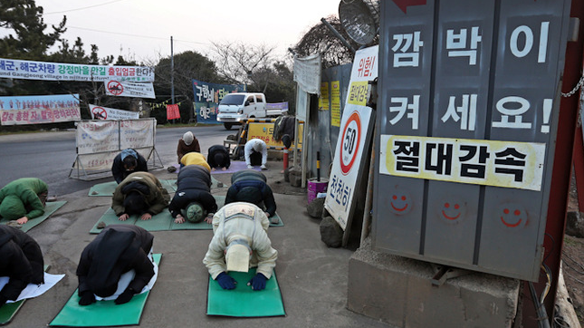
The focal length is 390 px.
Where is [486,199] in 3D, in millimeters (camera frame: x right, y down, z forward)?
(1427, 259, 2799)

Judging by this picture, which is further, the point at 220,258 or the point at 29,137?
the point at 29,137

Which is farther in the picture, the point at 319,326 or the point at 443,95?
the point at 319,326

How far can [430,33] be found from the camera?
9.23ft

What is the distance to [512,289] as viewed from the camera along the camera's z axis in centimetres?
282

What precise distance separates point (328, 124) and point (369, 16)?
8.56 ft

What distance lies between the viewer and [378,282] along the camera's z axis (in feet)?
10.9

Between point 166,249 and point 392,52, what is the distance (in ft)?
11.9

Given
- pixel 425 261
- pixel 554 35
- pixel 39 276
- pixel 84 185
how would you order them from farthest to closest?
pixel 84 185 > pixel 39 276 > pixel 425 261 > pixel 554 35

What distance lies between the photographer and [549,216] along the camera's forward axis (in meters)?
3.03

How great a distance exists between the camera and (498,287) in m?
2.86

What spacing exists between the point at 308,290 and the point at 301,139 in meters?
5.34

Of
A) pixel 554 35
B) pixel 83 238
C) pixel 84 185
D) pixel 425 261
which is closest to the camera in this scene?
pixel 554 35

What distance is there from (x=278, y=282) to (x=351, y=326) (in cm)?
104

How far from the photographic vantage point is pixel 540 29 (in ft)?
8.17

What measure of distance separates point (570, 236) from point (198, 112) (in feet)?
79.4

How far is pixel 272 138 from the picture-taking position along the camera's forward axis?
12.6 metres

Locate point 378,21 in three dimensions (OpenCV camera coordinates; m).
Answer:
(1.17, -1.93, 5.13)

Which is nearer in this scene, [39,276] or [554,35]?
[554,35]

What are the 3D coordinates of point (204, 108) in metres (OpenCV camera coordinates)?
(-6.09, -3.93, 27.33)

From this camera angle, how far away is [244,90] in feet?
97.6

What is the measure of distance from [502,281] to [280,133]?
380 inches

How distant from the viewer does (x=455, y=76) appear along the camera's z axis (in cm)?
276
